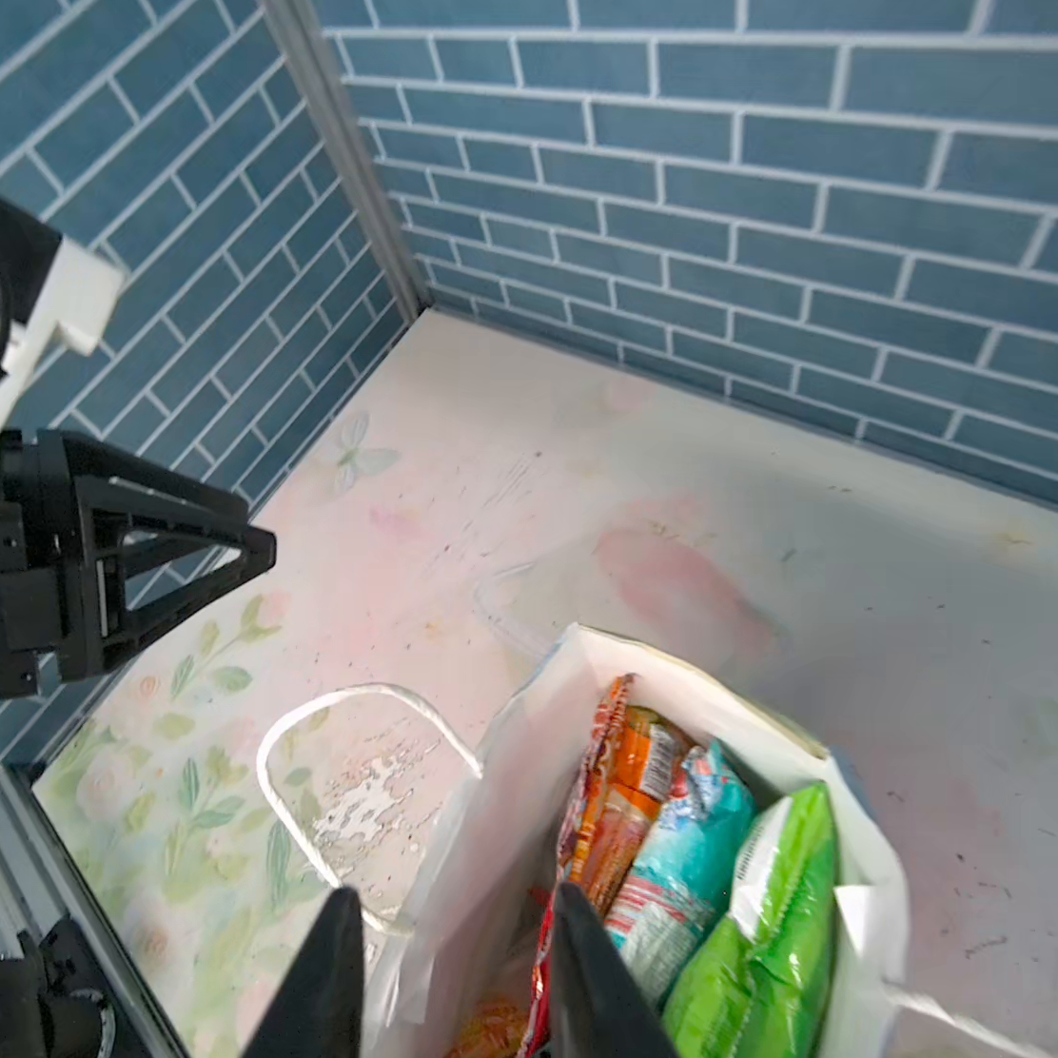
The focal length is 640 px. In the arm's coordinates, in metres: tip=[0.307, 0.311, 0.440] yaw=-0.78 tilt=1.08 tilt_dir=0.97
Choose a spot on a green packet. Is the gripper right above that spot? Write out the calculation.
Green packet: pixel (743, 1013)
Going straight down, the gripper lands at: (635, 988)
Error right in the picture: about 0.054 m
Error up in the picture: about -0.013 m
Picture right, in the arm's axes = (cos(yaw), sin(yaw)) = (cos(-0.78), sin(-0.78)) = (0.711, -0.703)
Picture up, in the arm's axes = (-sin(yaw), cos(yaw)) = (0.703, 0.711)
Move = error right * picture right + error up * picture up = 0.054 * (0.711, -0.703) + (-0.013) * (0.703, 0.711) = (0.029, -0.047) m
Target = tip + move = (0.307, 0.311) + (0.029, -0.047) = (0.336, 0.264) m
Distance to move = sqrt(0.029^2 + (-0.047)^2) = 0.055 m
Lined up (within 0.02 m)? 0.055 >= 0.02, so no
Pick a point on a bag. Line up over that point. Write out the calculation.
Bag: pixel (482, 867)
Going straight down, the gripper lands at: (635, 988)
Error right in the picture: about -0.050 m
Error up in the picture: about 0.041 m
Picture right, in the arm's axes = (cos(yaw), sin(yaw)) = (cos(-0.78), sin(-0.78)) = (0.711, -0.703)
Picture up, in the arm's axes = (-sin(yaw), cos(yaw)) = (0.703, 0.711)
Move = error right * picture right + error up * picture up = -0.050 * (0.711, -0.703) + 0.041 * (0.703, 0.711) = (-0.007, 0.064) m
Target = tip + move = (0.307, 0.311) + (-0.007, 0.064) = (0.300, 0.375) m
Distance to move = sqrt((-0.007)^2 + 0.064^2) = 0.064 m
Already lined up (within 0.02 m)? 0.064 >= 0.02, so no
